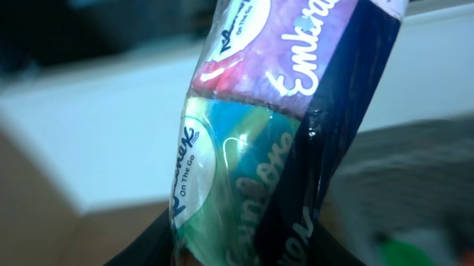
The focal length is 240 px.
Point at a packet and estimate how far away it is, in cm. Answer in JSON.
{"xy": [295, 55], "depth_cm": 7.8}
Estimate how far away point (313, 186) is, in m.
0.075
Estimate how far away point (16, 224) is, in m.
0.504
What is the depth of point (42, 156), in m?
0.568
